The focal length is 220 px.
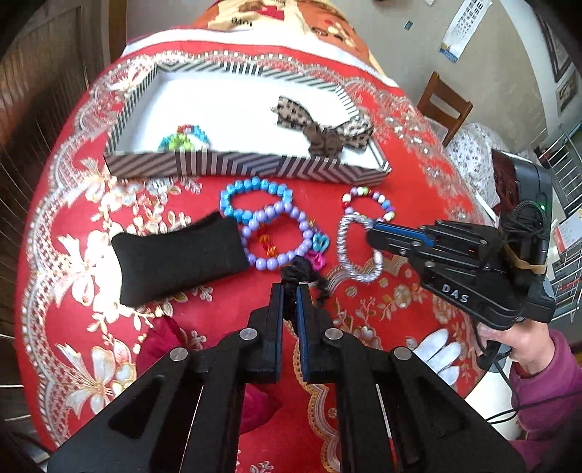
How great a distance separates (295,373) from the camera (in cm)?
15.9

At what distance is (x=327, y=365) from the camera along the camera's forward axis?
0.221 feet

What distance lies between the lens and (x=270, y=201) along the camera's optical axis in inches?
8.68

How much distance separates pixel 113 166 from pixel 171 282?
134mm

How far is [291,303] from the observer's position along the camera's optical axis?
11.7cm

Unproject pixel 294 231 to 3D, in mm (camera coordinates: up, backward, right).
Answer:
(7, -213, 6)

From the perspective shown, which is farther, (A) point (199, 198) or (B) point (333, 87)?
(B) point (333, 87)

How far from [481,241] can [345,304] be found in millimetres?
144

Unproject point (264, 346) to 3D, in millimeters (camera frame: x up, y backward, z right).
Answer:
(-39, -74, -9)

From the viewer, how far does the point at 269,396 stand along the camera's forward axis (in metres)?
0.12

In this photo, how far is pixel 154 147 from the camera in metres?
0.20

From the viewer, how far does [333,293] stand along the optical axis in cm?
20.1

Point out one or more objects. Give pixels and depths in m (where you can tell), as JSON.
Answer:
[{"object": "blue bead bracelet", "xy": [255, 198]}, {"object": "leopard bow", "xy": [327, 129], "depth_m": 0.280}, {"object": "tie", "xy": [355, 255]}, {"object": "wooden chair", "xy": [446, 104], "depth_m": 0.814}, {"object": "purple bead bracelet", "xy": [280, 237]}, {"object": "black cushion", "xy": [175, 260], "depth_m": 0.143}]

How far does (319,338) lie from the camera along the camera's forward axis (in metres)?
0.08

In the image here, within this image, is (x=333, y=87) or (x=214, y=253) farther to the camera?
(x=333, y=87)

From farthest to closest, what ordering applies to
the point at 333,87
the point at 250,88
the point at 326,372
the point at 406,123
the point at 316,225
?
the point at 406,123
the point at 333,87
the point at 250,88
the point at 316,225
the point at 326,372

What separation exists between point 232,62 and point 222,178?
27.0 cm

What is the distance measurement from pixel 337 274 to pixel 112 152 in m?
0.26
